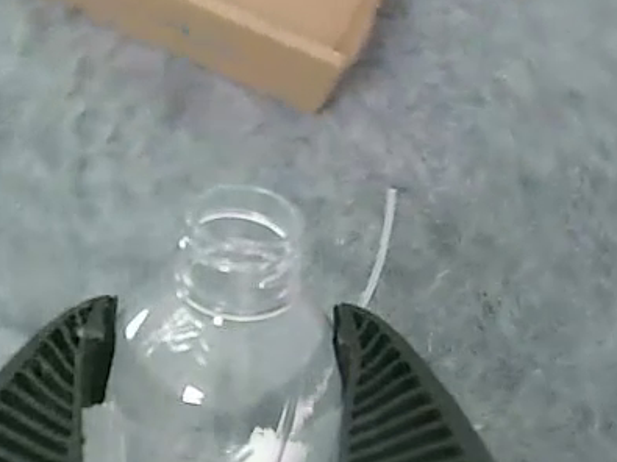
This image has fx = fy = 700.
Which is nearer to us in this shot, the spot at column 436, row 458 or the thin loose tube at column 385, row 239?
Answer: The spot at column 436, row 458 is the nearer one.
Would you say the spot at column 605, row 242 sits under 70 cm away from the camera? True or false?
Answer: True.
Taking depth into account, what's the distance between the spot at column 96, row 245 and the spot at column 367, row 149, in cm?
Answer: Looks like 12.2 cm.
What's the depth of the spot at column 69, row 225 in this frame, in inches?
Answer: It's about 10.9 in away.
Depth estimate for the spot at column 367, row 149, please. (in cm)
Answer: 30.7 cm or so.
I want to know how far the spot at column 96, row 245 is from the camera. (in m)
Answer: Close to 0.277 m.
